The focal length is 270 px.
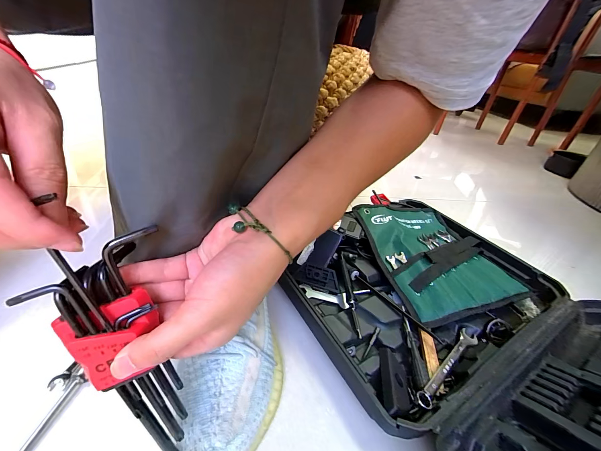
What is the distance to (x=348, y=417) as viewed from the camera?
296mm

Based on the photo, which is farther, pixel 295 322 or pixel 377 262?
pixel 377 262

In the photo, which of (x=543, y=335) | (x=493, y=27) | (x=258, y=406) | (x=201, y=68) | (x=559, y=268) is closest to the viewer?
(x=201, y=68)

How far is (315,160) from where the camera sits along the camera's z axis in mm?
213

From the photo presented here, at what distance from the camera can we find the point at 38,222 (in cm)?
12.8

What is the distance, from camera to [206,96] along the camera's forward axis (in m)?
0.148

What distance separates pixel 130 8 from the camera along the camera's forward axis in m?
0.121

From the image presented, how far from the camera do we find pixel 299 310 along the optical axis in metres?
0.386

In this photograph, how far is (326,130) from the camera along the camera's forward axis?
233 millimetres

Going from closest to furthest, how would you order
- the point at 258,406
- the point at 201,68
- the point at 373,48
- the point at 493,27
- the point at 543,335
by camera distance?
the point at 201,68
the point at 493,27
the point at 373,48
the point at 258,406
the point at 543,335

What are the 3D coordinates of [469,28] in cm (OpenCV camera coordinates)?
(11.3, -13.1, 18.1)

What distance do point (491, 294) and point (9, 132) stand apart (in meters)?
0.532

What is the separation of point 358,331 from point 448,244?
11.05 inches

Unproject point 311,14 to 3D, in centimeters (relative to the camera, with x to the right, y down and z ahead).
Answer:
(0.7, -12.8, 16.5)

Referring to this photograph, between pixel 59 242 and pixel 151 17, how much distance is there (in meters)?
0.116

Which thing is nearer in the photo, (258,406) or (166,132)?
(166,132)

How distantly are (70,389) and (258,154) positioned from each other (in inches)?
12.59

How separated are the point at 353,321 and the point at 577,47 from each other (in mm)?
1436

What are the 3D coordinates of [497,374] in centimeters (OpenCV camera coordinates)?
(21.8, 16.5, 30.0)

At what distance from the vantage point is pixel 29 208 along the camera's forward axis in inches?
4.94

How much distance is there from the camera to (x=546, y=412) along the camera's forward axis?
0.276 meters

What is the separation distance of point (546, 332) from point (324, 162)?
0.377 meters

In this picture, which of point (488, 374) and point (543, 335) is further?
point (543, 335)
